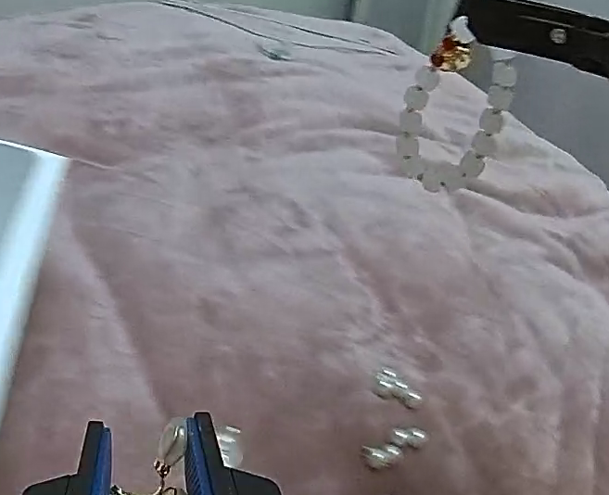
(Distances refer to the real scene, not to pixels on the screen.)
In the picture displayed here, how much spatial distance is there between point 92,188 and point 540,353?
397 mm

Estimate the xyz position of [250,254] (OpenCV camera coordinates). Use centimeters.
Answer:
(-4.1, 0.5, 43.1)

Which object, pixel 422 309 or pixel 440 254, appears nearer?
pixel 422 309

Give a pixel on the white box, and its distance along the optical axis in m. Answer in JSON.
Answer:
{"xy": [31, 248], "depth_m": 0.227}

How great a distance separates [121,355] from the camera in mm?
318

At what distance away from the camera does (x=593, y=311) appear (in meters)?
0.518

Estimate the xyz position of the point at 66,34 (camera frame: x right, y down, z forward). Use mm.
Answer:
(-297, -289, 669)

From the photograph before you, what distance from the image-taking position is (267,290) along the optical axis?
15.95 inches

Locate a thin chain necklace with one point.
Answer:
(277, 40)

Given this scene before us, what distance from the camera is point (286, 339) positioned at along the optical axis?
37.3 centimetres

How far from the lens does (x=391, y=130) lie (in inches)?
26.67

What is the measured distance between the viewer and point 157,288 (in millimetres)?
370

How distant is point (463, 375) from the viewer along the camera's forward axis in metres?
0.408

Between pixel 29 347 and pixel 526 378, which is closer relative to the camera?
pixel 29 347

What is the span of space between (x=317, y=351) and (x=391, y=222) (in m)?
0.191

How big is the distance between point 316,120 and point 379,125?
0.086 metres

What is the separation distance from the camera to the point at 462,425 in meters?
0.373

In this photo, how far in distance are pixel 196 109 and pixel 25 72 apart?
191mm

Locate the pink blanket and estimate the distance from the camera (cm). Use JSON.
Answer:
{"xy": [319, 230], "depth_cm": 48.7}

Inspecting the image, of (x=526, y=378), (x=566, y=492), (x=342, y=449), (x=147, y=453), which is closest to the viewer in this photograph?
(x=147, y=453)
